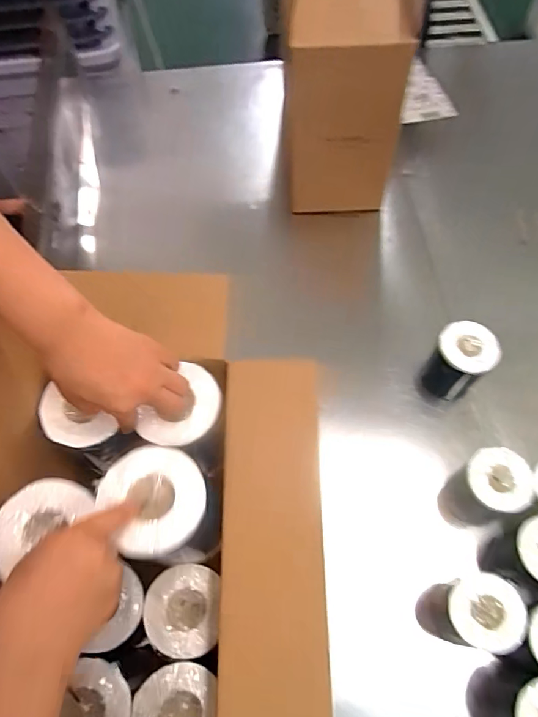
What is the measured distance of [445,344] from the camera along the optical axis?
0.747 metres

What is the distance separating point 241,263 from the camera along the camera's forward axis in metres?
1.154

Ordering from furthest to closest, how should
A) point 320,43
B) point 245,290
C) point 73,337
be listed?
point 245,290
point 320,43
point 73,337

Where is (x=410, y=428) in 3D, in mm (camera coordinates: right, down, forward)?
(263, 134, 840)

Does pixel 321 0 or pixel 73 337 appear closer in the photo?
pixel 73 337

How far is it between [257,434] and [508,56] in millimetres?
1292

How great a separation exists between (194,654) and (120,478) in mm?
212

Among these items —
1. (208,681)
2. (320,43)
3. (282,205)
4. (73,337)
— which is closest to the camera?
(73,337)

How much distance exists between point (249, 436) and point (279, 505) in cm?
7.6

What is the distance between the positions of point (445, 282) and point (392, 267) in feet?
0.391

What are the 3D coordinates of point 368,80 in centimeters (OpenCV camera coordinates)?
(16.1, -43.6, 79.4)

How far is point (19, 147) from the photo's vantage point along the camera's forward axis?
5.037 ft

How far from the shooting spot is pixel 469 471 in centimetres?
62.4

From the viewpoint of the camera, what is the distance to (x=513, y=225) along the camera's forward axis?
3.244 feet

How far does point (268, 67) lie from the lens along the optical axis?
1273 mm

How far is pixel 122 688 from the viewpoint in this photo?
0.434 meters

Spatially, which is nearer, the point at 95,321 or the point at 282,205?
the point at 95,321

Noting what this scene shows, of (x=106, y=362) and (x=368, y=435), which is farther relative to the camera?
(x=368, y=435)

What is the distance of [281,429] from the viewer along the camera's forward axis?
0.462 m

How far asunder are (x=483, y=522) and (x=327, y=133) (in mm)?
725

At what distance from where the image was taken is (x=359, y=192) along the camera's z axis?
3.176 feet

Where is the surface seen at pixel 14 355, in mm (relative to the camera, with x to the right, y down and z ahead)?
(-240, 0, 450)

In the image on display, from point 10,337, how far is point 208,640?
1.178 ft
